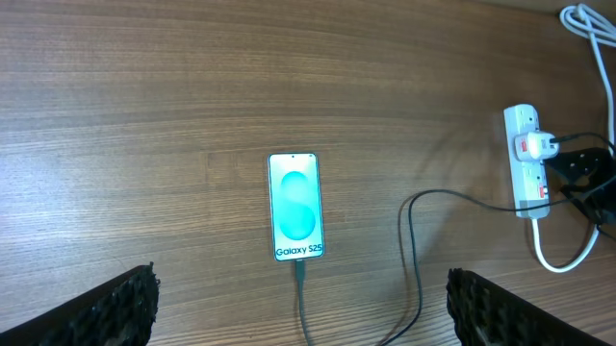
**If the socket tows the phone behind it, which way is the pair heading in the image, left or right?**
Right.

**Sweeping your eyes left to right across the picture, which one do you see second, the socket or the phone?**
The socket.

